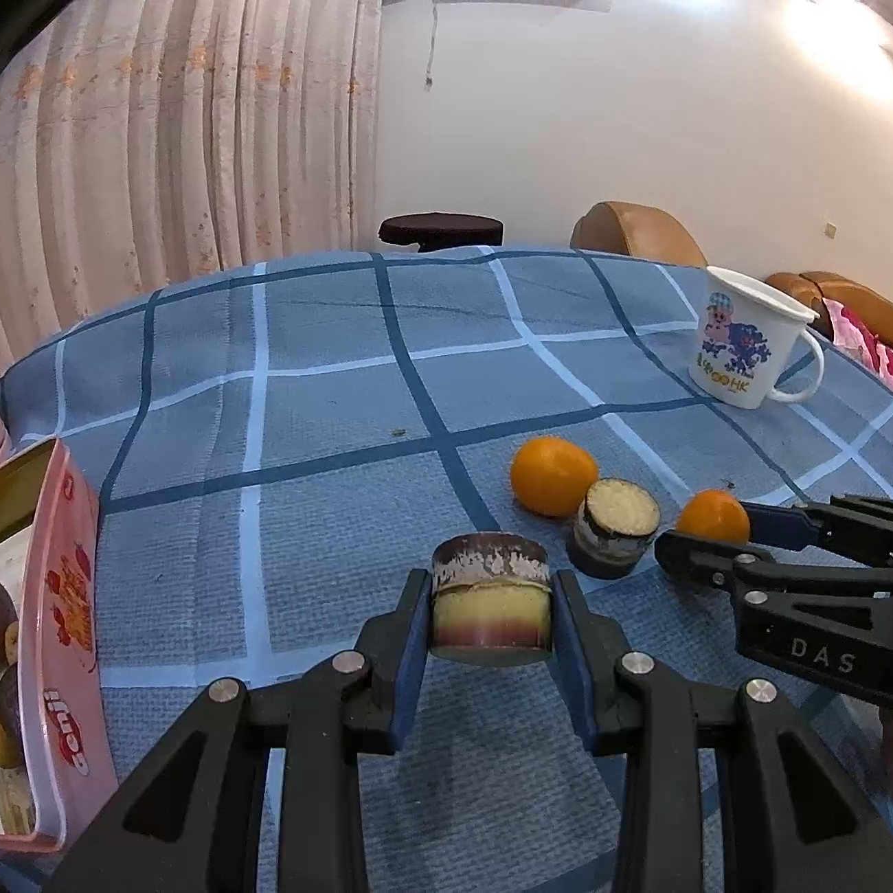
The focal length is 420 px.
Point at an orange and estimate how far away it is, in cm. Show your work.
Location: (554, 472)
Endpoints: (528, 508), (571, 443)
Size in pixels = √((571 - 528)² + (508 - 443)²) = 78 px
Actual size ≈ 3.5 cm
Depth = focal length × actual size / size in pixels = 420 × 3.5 / 78 = 18.8 cm
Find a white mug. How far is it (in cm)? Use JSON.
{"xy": [749, 323], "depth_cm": 25.5}
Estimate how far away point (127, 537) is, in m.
0.155
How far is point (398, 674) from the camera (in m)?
0.075
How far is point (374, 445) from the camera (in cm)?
22.1
